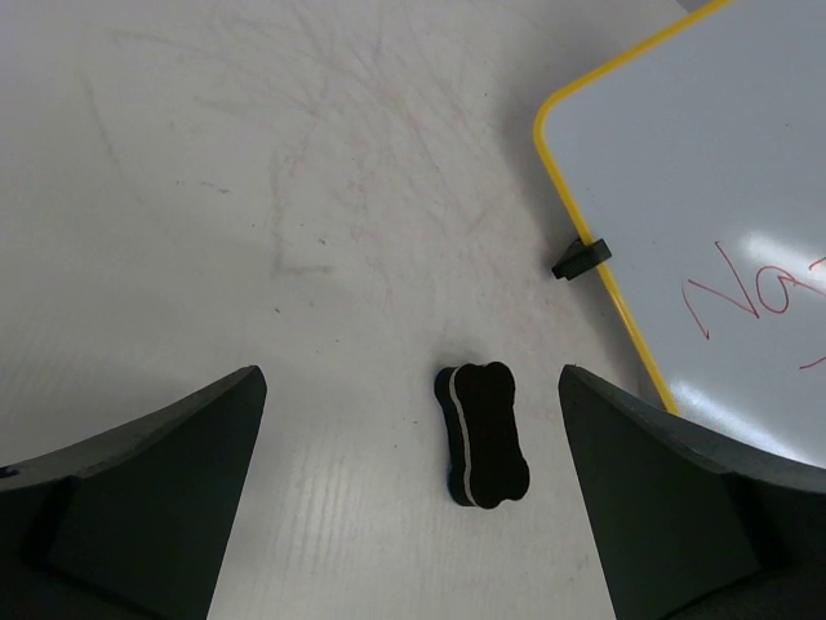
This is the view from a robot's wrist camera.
As viewed by the camera, the gripper fingers sit, relative to the whiteboard at column 684, row 151, on the left.
Carrying the small black eraser block at column 488, row 474 to the whiteboard at column 684, row 151 means a horizontal move to the right in the frame.
Vertical direction of the whiteboard at column 684, row 151 from the small black eraser block at column 488, row 474 in the frame: up
